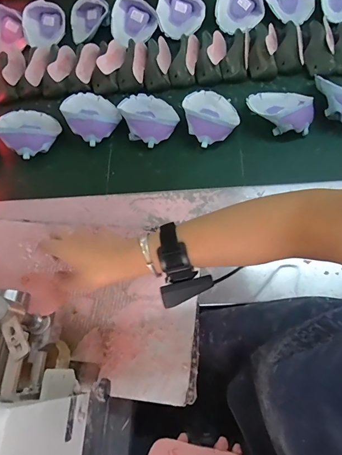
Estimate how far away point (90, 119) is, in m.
0.791
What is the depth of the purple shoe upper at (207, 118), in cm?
79.5
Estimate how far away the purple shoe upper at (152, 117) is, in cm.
80.5
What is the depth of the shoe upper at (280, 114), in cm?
80.6
